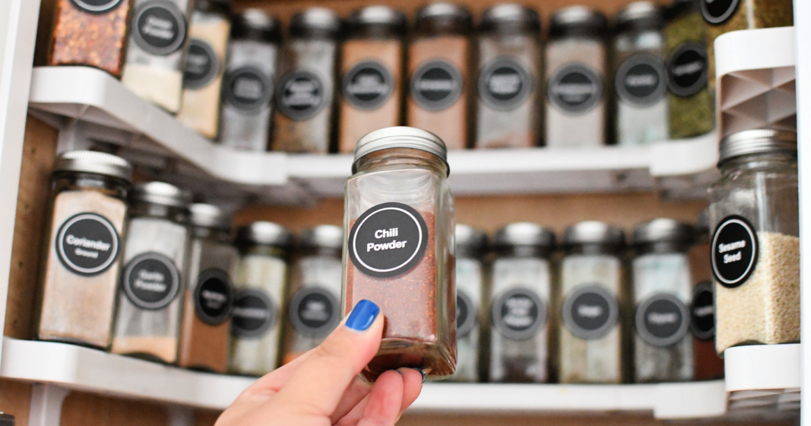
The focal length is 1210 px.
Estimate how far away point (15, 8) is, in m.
0.65
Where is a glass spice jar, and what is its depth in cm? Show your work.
Position in the image: (404, 249)
Edges: (392, 127), (413, 366)
Apparent span = √((413 - 392)² + (366 - 127)²) = 240 px
Actual span ≈ 10.6 cm
Distance from the camera = focal length · actual span / apparent span = 1210 · 10.6 / 240 = 53.4 cm
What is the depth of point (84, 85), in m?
0.66
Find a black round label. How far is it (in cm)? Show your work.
Position in the image: (388, 240)
Edges: (352, 260), (424, 219)
Apparent span = √((424 - 352)² + (260 - 219)²) = 83 px
Actual span ≈ 3.7 cm
Distance from the camera = focal length · actual span / apparent span = 1210 · 3.7 / 83 = 53.9 cm
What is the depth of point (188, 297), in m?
0.74
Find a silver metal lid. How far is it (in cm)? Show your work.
Position in the image: (400, 142)
Edges: (355, 145), (443, 142)
Apparent span = √((443 - 355)² + (145 - 142)²) = 88 px
Actual span ≈ 4.1 cm
Distance from the camera = focal length · actual span / apparent span = 1210 · 4.1 / 88 = 56.4 cm
